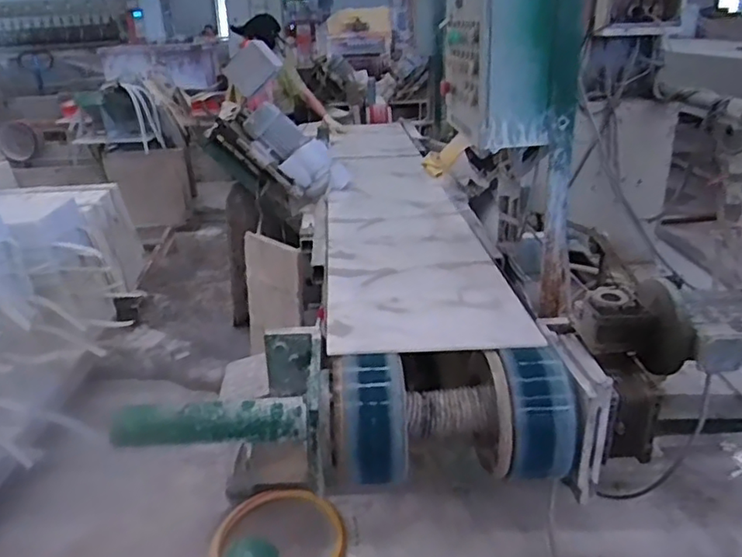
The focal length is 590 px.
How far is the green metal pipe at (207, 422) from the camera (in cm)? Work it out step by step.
Endpoints: (109, 427), (305, 418)
Actual span ≈ 40.9 cm
Span in the image = √((305 − 109)² + (427 − 418)²) = 196 px
Depth = focal length × actual span ÷ span in the image = 590 × 40.9 ÷ 196 = 123.1 cm
